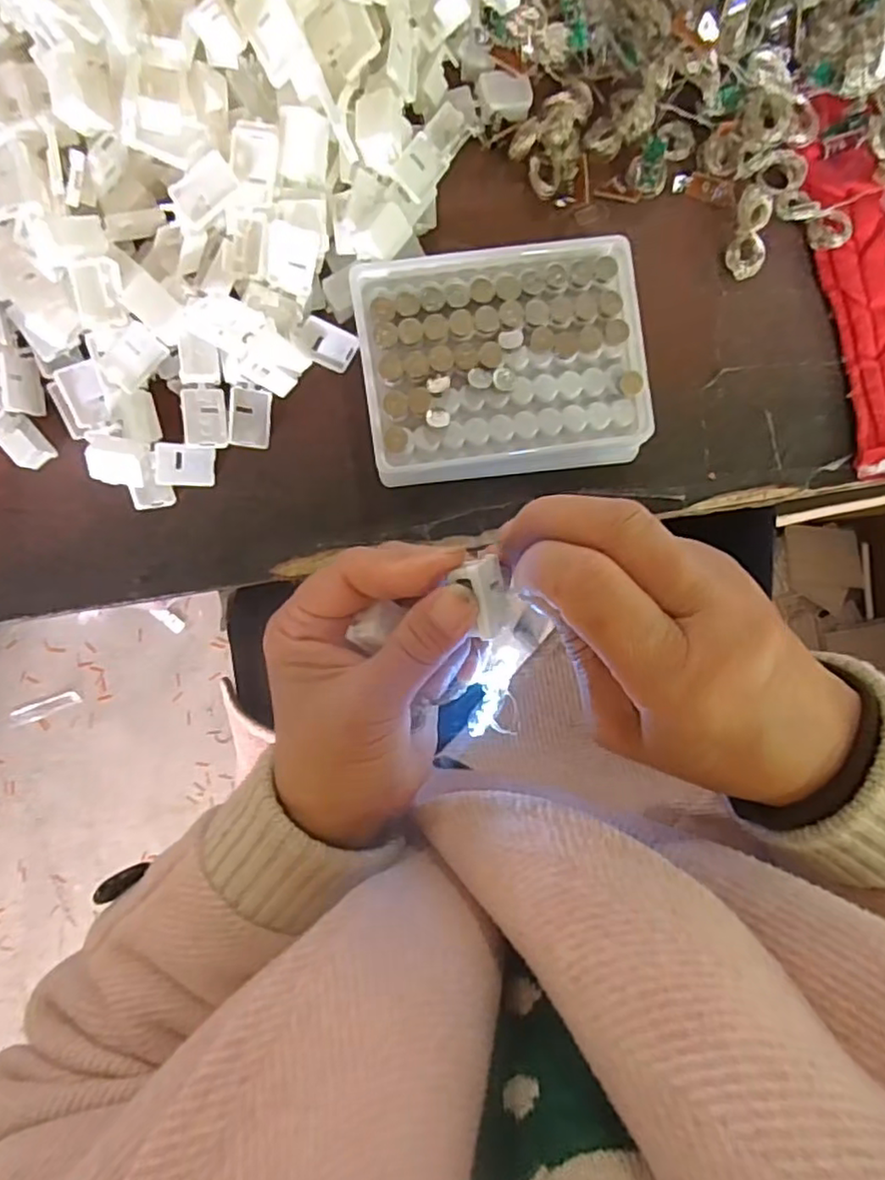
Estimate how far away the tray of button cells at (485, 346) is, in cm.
30.6
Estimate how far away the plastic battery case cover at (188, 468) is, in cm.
30.8
